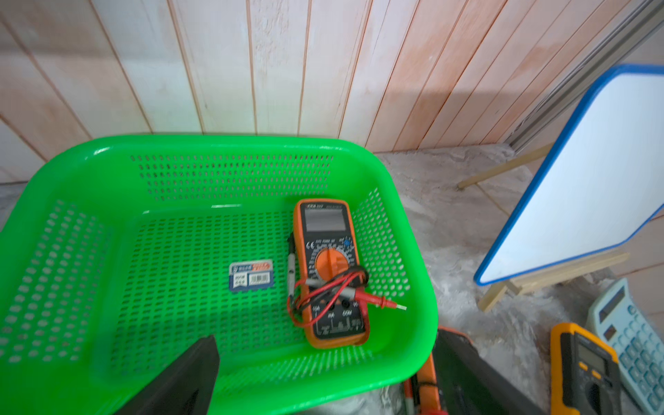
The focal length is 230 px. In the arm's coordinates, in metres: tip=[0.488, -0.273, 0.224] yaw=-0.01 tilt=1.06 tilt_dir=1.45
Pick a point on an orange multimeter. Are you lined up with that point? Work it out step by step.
Orange multimeter: pixel (323, 232)
Where the gripper would land, going straight down: (295, 362)
Offset right in the picture: about 0.028 m
Offset up in the picture: about 0.136 m
Picture right, in the arm's axes = (cos(yaw), sin(yaw)) = (cos(-0.01), sin(-0.01)) = (1.000, -0.010)
Picture up, in the arm's axes = (-sin(yaw), cos(yaw)) = (0.010, 1.000)
Move = offset right * picture right + offset up * picture up = 0.028 * (1.000, -0.010) + 0.136 * (0.010, 1.000) = (0.029, 0.136) m
Goal = tip + move = (0.488, -0.273) + (0.029, 0.136) = (0.517, -0.137) m
Length of the move = sqrt(0.029^2 + 0.136^2) = 0.139 m
Lined up (within 0.02 m)? 0.139 >= 0.02, so no
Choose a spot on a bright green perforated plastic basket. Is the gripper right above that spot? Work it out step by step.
Bright green perforated plastic basket: pixel (135, 218)
Where the gripper would land, going straight down: (295, 362)
Offset right in the picture: about -0.216 m
Offset up in the picture: about 0.151 m
Picture right, in the arm's axes = (cos(yaw), sin(yaw)) = (cos(-0.01), sin(-0.01)) = (1.000, -0.010)
Picture up, in the arm's axes = (-sin(yaw), cos(yaw)) = (0.010, 1.000)
Move = offset right * picture right + offset up * picture up = -0.216 * (1.000, -0.010) + 0.151 * (0.010, 1.000) = (-0.214, 0.153) m
Goal = tip + move = (0.488, -0.273) + (-0.214, 0.153) = (0.274, -0.120) m
Length of the move = sqrt((-0.214)^2 + 0.153^2) = 0.263 m
Lined up (within 0.02 m)? 0.263 >= 0.02, so no
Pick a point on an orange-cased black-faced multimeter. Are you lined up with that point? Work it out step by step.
Orange-cased black-faced multimeter: pixel (584, 360)
Where the gripper would land, going straight down: (295, 362)
Offset right in the picture: about 0.383 m
Offset up in the picture: about 0.002 m
Picture right, in the arm's axes = (cos(yaw), sin(yaw)) = (cos(-0.01), sin(-0.01)) = (1.000, -0.010)
Picture up, in the arm's axes = (-sin(yaw), cos(yaw)) = (0.010, 1.000)
Move = offset right * picture right + offset up * picture up = 0.383 * (1.000, -0.010) + 0.002 * (0.010, 1.000) = (0.383, -0.002) m
Goal = tip + move = (0.488, -0.273) + (0.383, -0.002) = (0.871, -0.275) m
Length of the move = sqrt(0.383^2 + (-0.002)^2) = 0.383 m
Lined up (within 0.02 m)? 0.383 >= 0.02, so no
